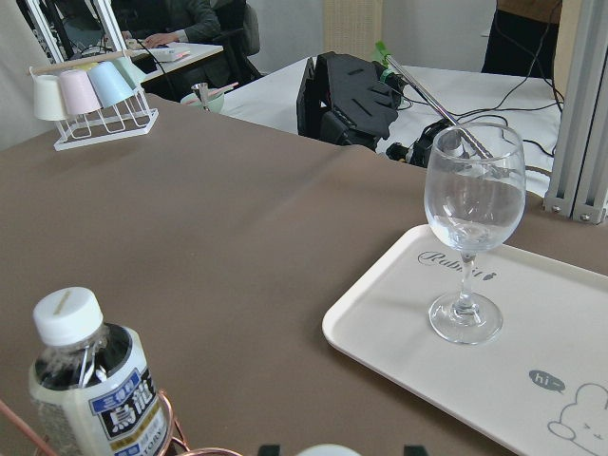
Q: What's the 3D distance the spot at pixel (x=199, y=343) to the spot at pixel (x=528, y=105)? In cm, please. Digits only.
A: 97.2
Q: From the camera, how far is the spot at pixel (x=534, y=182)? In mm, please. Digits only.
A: 792
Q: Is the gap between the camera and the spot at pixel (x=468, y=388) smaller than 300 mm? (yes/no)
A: No.
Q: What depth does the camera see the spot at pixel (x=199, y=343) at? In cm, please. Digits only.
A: 47.7
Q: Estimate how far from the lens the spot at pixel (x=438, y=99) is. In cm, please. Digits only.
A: 118.0
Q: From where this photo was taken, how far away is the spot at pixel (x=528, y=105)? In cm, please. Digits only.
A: 106.0
